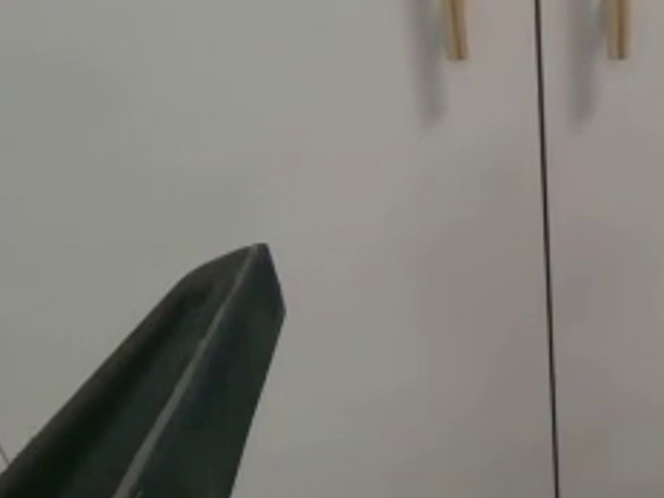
The double cabinet doors @ (x=536, y=213) or the spot at (x=267, y=436): which one is nearer the camera? Answer: the double cabinet doors @ (x=536, y=213)
The spot at (x=78, y=176) or the spot at (x=533, y=50): which one is nearer the camera? Answer: the spot at (x=533, y=50)
please estimate depth for the spot at (x=150, y=72)
Round it. Answer: 53 centimeters
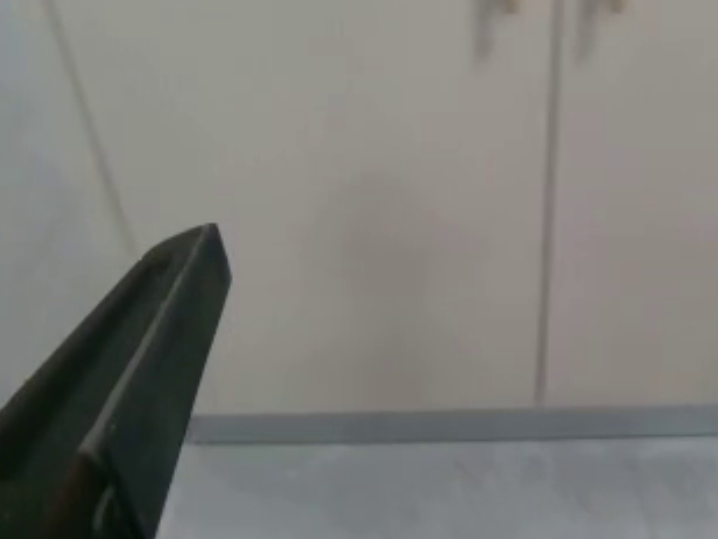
The spot at (x=310, y=435) or the spot at (x=196, y=52): which one is nearer the camera? Answer: the spot at (x=196, y=52)
The spot at (x=196, y=24) or the spot at (x=249, y=340): which one is nearer the camera? Answer: the spot at (x=196, y=24)
please estimate depth for the spot at (x=91, y=289)
Round it. Answer: 74 centimeters
